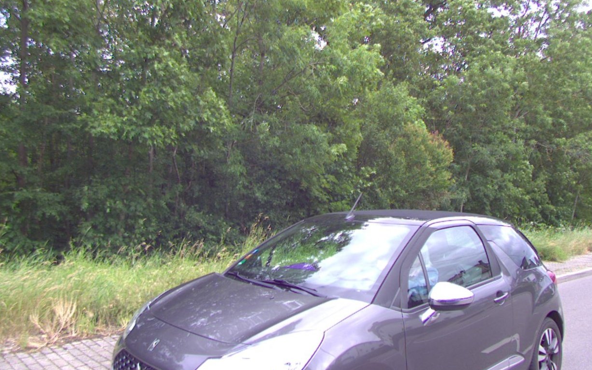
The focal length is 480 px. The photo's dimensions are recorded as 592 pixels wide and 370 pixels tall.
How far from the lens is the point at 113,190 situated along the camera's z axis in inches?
443

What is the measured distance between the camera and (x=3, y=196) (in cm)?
1109

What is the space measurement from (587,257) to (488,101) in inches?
381

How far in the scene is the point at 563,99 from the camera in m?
27.0

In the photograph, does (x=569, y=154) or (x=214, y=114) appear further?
(x=569, y=154)

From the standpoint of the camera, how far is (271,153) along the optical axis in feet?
48.7

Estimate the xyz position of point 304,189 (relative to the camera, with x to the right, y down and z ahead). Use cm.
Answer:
(25, 15, 1480)

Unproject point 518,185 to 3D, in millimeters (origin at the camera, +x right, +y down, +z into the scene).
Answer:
(10127, 28, 22920)

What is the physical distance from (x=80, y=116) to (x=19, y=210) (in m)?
3.16

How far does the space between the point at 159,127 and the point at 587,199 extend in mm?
25417

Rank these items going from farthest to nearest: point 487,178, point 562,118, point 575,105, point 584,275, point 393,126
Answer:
point 575,105 > point 562,118 > point 487,178 > point 393,126 > point 584,275

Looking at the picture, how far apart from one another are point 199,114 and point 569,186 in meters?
26.2

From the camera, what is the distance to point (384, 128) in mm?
17947

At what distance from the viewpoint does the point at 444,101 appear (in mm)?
27272

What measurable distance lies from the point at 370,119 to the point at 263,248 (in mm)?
13857

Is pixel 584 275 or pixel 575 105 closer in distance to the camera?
pixel 584 275

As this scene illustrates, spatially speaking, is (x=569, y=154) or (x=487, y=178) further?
(x=569, y=154)

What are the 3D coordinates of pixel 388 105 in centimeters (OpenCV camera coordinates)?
(323, -271, 1748)

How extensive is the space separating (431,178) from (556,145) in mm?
10963

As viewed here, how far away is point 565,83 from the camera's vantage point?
29416 millimetres

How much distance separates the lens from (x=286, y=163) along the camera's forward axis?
13111mm

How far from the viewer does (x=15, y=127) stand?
10.3 meters

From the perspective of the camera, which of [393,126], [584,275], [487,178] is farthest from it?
[487,178]
